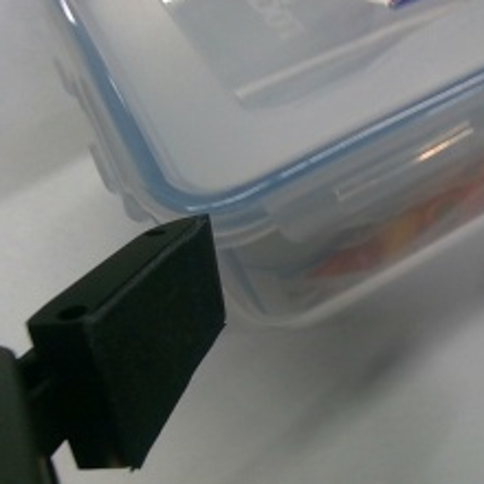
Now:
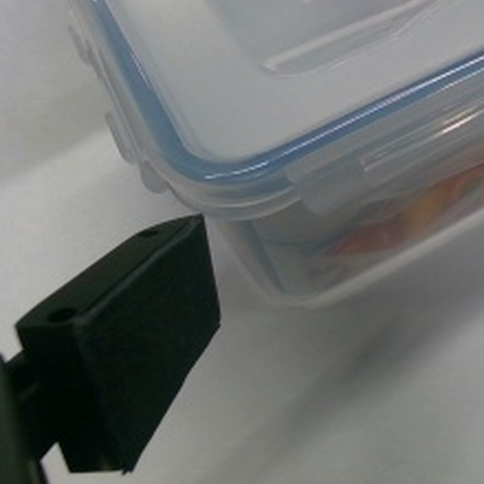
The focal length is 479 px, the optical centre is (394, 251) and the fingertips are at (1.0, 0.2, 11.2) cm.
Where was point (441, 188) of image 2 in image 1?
[415, 212]
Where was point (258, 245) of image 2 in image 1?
[239, 270]
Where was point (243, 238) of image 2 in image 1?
[224, 264]
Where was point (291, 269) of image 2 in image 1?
[272, 292]
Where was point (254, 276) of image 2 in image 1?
[235, 298]
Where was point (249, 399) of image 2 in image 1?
[238, 419]
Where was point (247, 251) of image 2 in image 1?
[229, 276]
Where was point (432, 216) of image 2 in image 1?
[408, 238]
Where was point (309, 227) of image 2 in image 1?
[286, 253]
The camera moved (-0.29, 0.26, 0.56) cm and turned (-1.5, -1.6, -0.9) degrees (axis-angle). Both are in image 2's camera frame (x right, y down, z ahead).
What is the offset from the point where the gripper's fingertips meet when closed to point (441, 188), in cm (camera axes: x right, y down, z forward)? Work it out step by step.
In image 1: (415, 212)
Lens distortion: small
Corrected for the turn = (415, 212) rotated by (1.5, 1.6, 0.9) degrees = (429, 200)
Shift in x = 429 - 441 = -12 px
Pixels from centre = 429 - 394 = 35 px
Depth = (focal length * move right - pixels from centre * move ahead) / shift = (479 * (-0.29) - 35 * 0.56) / (-12) = (-138.91 - 19.6) / (-12) = -158.51 / (-12) = 13.2 cm
Right of the camera = (x - centre x) * depth / focal length = (441 - 394) * 13.2 / 479 = 1.3 cm
Down from the camera = (y - centre y) * depth / focal length = (188 - 251) * 13.2 / 479 = -1.7 cm
Offset = (right, down, depth) - fingertips = (1.3, -1.7, 13.2) - (1.0, 0.2, 11.2) = (0.3, -1.9, 2.0) cm
Between the fingers? no
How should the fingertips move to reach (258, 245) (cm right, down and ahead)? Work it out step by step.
In image 1: (239, 270)
Lens distortion: small
Corrected for the turn = (239, 270) rotated by (1.5, 1.6, 0.9) degrees = (254, 255)
Shift in y = 255 - 245 = 10 px
Pixels from centre = 255 - 251 = 4 px
Depth = (focal length * move down - pixels from centre * move ahead) / shift = (479 * 0.26 - 4 * 0.56) / 10 = (124.54 - 2.24) / 10 = 122.3 / 10 = 12.2 cm
Right of the camera = (x - centre x) * depth / focal length = (258 - 394) * 12.2 / 479 = -3.5 cm
Down from the camera = (y - centre y) * depth / focal length = (245 - 251) * 12.2 / 479 = -0.2 cm
Offset = (right, down, depth) - fingertips = (-3.5, -0.2, 12.2) - (1.0, 0.2, 11.2) = (-4.5, -0.4, 1.0) cm
Between the fingers? maybe
